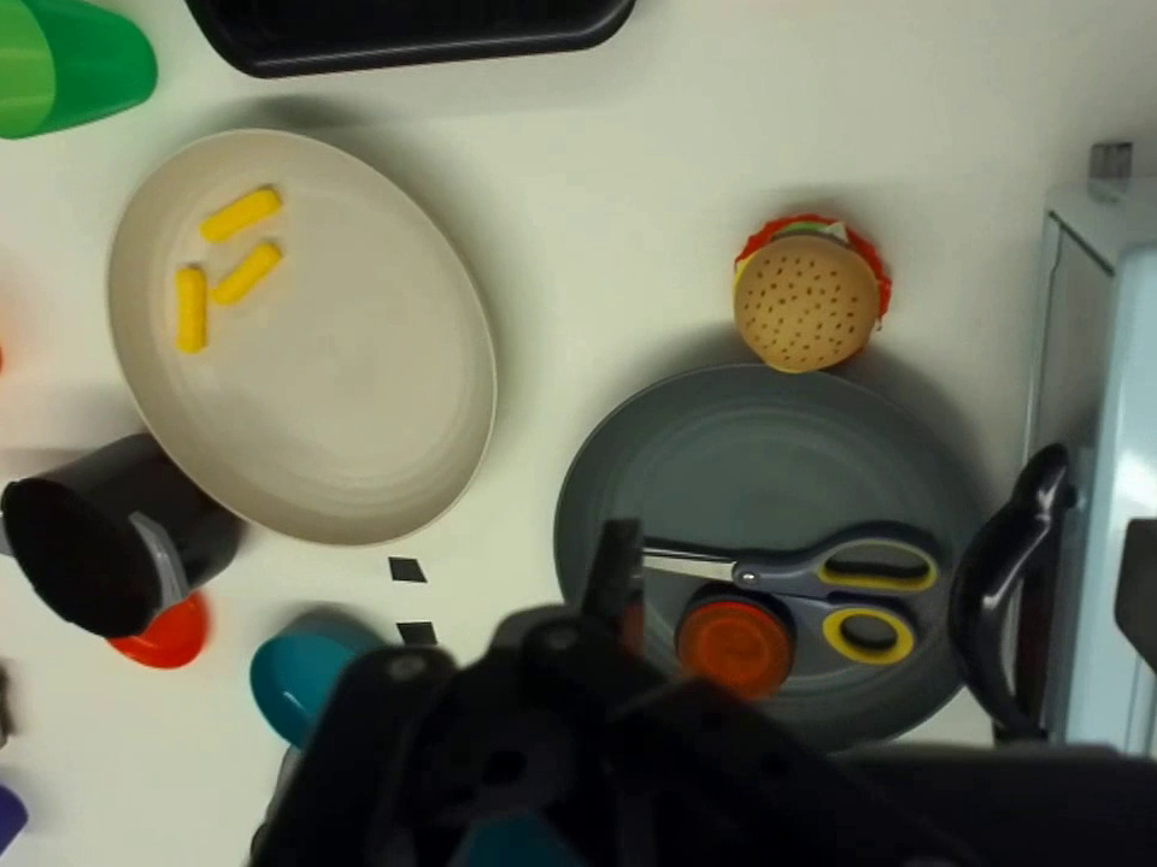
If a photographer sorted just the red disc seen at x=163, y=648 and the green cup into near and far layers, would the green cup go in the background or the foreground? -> The foreground.
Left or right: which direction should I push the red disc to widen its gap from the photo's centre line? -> Left.
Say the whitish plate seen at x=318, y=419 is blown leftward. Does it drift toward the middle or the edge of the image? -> The edge.
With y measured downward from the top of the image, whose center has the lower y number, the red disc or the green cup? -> The green cup.
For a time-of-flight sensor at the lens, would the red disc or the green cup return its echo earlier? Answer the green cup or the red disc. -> The green cup.
